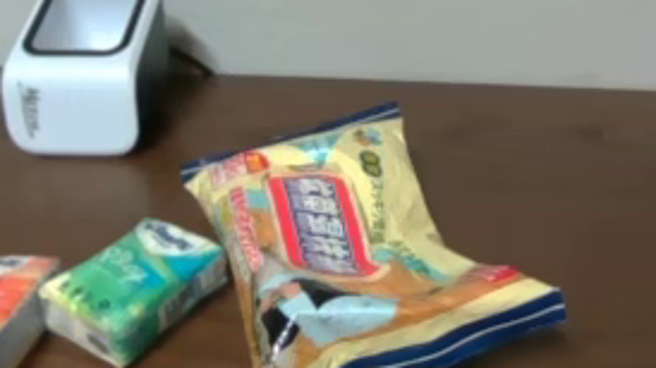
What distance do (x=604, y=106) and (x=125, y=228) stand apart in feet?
1.14

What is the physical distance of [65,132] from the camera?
50.7 cm

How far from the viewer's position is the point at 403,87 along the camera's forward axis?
0.60 metres

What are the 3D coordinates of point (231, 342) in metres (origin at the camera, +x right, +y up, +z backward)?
(-0.044, -0.073, -0.356)

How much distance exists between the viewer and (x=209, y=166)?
42.9 centimetres

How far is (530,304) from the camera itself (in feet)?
0.97

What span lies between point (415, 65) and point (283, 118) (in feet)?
0.39

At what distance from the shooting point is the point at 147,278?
0.35 metres

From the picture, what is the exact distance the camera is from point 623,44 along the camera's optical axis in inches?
22.41

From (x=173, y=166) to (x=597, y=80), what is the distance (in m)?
0.32

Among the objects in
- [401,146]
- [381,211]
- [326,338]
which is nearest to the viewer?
[326,338]

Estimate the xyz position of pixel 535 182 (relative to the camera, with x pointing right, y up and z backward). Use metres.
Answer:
(0.127, 0.001, -0.468)

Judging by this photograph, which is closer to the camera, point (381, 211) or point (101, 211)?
point (381, 211)

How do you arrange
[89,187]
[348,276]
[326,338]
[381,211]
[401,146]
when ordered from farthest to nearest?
[89,187], [401,146], [381,211], [348,276], [326,338]

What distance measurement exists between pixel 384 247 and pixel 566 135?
0.709 ft

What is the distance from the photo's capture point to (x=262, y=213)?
36.6 cm

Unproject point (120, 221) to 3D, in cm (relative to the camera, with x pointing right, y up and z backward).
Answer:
(-11.7, -2.1, -44.7)

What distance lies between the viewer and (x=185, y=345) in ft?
1.17

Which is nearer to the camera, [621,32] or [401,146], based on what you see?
[401,146]

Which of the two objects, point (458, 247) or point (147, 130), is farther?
point (147, 130)

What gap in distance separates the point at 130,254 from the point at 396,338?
13.8cm

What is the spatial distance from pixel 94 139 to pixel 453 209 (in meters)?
0.23

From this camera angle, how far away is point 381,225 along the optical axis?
15.10 inches
